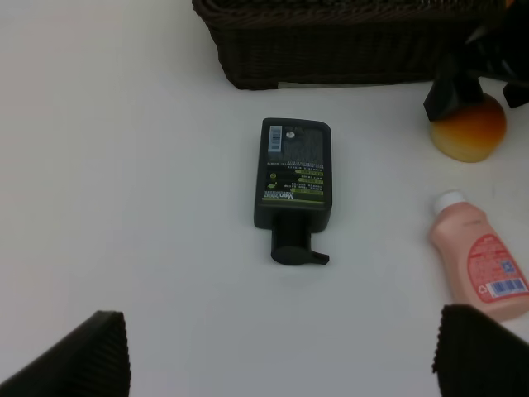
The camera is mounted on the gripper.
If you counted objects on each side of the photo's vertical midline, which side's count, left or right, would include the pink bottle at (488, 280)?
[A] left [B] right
B

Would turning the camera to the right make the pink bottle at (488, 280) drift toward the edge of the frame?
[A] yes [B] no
B

